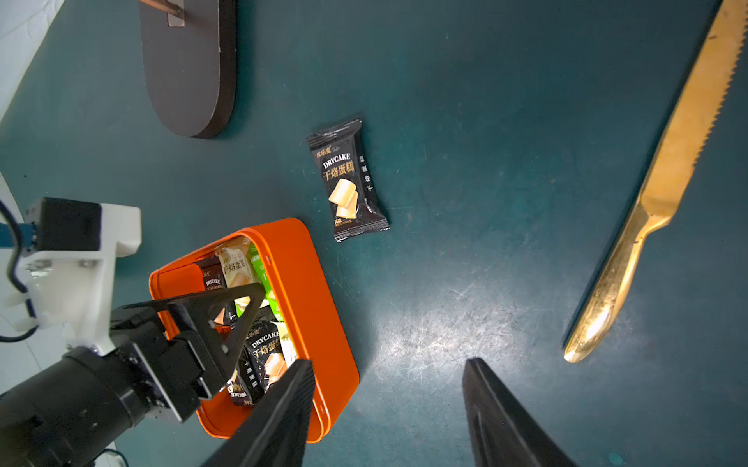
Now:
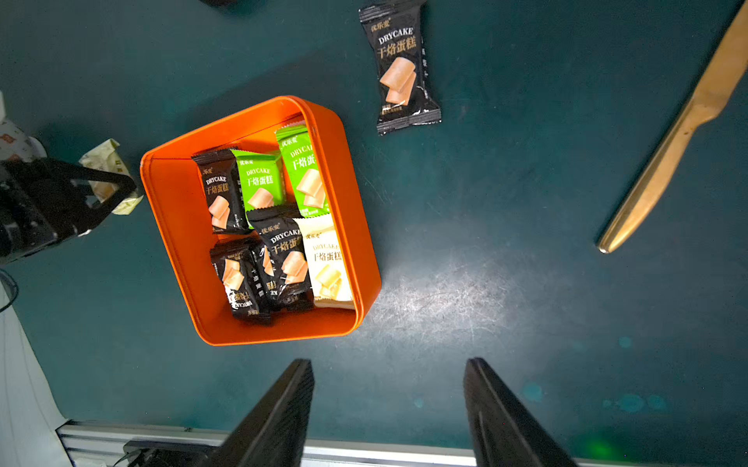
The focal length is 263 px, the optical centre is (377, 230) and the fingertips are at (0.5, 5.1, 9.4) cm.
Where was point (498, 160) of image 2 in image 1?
[448, 262]
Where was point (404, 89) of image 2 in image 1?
[350, 205]
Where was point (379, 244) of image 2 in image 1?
[353, 338]
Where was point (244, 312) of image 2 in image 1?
[241, 401]
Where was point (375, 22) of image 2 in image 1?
[319, 149]
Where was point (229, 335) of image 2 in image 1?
[231, 423]
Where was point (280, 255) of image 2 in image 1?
[261, 358]
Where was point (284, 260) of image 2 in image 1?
[265, 362]
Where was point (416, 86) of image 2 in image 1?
[359, 203]
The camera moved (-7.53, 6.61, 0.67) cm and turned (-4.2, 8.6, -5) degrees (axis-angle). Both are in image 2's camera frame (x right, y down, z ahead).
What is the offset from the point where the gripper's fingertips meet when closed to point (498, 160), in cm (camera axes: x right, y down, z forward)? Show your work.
In image 1: (448, 262)
Lens distortion: small
Corrected for the turn = (448, 262) rotated by (4.2, -8.6, 5) degrees = (405, 246)
Shift in x = 405 − 498 = -93 px
Pixels from centre = 405 − 377 = 28 px
Depth = (focal length × move right − pixels from centre × move ahead) / shift = (263 × (-7.53) − 28 × 0.67) / (-93) = (-1980.39 − 18.76) / (-93) = -1999.15 / (-93) = 21.5 cm
Right of the camera ≈ 9.8 cm
Down from the camera ≈ -5.3 cm
Offset = (right, down, depth) − fingertips = (9.8, -5.3, 21.5) − (0.5, 5.1, 9.4) = (9.3, -10.4, 12.1) cm
Between the fingers? no
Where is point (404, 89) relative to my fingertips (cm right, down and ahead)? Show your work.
In image 1: (350, 205)
Lens distortion: small
Corrected for the turn = (350, 205) rotated by (4.2, -8.6, 5) degrees = (312, 180)
Shift in x = 312 − 404 = -92 px
Pixels from centre = 312 − 377 = -65 px
Depth = (focal length × move right − pixels from centre × move ahead) / shift = (263 × (-7.53) − (-65) × 0.67) / (-92) = (-1980.39 − (-43.55)) / (-92) = -1936.84 / (-92) = 21.1 cm
Right of the camera ≈ 2.2 cm
Down from the camera ≈ -10.6 cm
Offset = (right, down, depth) − fingertips = (2.2, -10.6, 21.1) − (0.5, 5.1, 9.4) = (1.7, -15.7, 11.7) cm
Between the fingers? no
